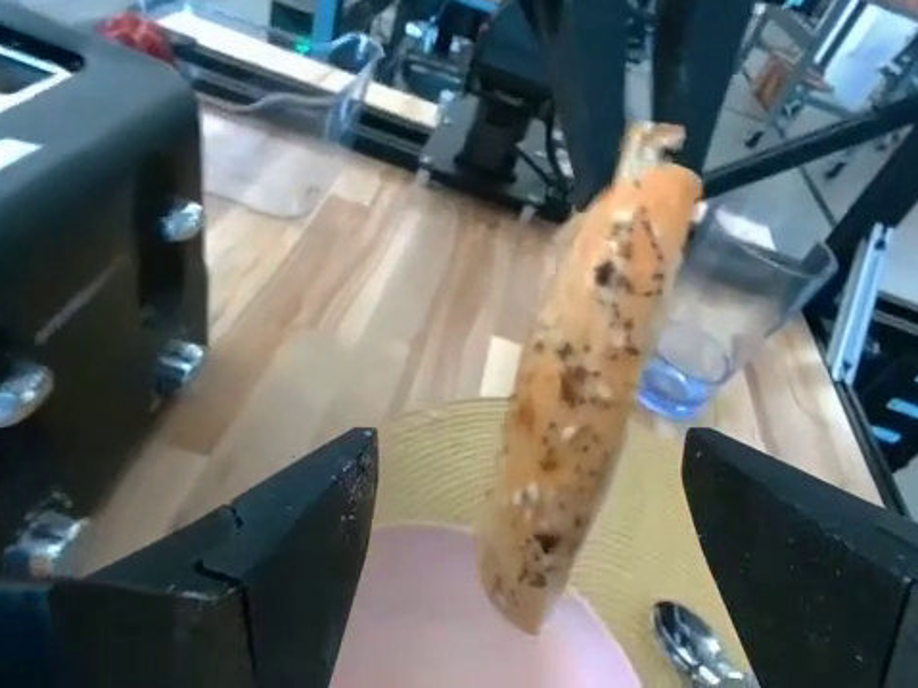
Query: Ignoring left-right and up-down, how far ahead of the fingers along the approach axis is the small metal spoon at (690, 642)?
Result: The small metal spoon at (690, 642) is 152 millimeters ahead.
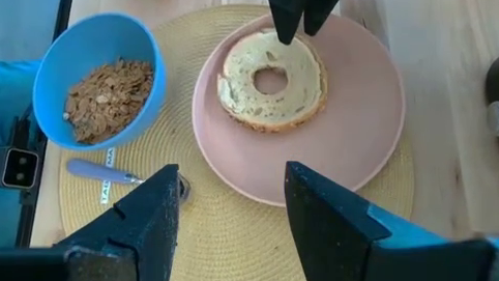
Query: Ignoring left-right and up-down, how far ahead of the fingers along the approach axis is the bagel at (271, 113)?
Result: The bagel at (271, 113) is 210 millimeters ahead.
